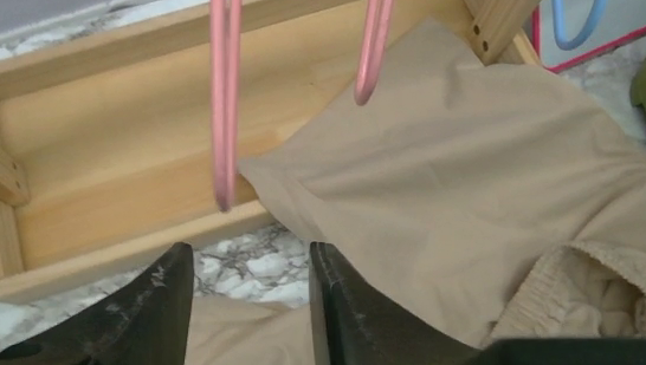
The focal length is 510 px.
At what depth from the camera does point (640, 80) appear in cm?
56.8

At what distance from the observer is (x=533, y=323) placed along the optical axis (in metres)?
0.483

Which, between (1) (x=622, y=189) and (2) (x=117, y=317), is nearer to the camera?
(2) (x=117, y=317)

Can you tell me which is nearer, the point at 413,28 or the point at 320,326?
the point at 320,326

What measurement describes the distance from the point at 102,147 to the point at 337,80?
0.262m

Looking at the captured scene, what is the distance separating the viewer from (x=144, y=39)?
528 mm

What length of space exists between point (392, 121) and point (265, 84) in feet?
0.467

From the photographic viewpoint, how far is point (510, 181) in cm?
55.1

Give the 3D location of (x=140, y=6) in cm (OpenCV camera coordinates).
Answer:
(-21.6, -20.8, 58.8)

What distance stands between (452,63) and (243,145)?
251 millimetres

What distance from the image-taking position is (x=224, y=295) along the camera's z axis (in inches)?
19.33

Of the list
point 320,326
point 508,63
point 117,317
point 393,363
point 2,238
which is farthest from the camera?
point 508,63

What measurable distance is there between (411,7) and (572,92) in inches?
7.88

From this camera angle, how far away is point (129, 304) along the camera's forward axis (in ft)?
0.303

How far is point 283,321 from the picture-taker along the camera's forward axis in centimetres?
43.7

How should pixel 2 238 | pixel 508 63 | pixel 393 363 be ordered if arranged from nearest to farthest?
pixel 393 363 < pixel 2 238 < pixel 508 63

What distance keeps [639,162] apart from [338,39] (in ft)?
1.077

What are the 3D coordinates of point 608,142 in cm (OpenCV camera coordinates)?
(28.3, -4.0, 53.4)

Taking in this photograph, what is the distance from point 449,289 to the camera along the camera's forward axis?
0.512 metres

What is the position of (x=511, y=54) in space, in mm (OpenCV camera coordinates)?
(196, -134, 556)

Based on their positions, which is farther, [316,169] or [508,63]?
[508,63]

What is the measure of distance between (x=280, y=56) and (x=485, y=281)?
320 mm

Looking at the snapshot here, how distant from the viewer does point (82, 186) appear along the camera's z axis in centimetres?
50.6
